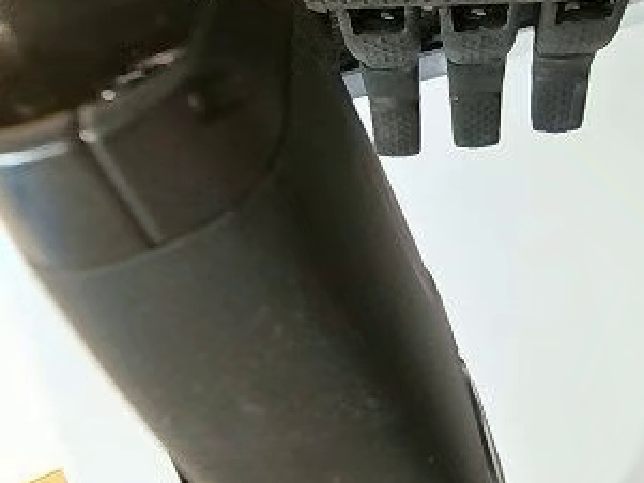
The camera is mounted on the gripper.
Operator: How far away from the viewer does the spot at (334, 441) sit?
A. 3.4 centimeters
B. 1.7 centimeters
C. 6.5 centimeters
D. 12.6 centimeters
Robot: C.
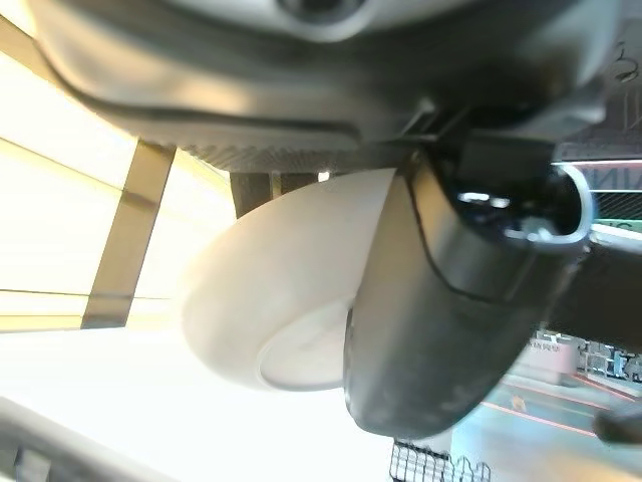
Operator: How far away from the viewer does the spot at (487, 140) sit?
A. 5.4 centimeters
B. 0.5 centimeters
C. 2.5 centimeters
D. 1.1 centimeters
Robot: A.
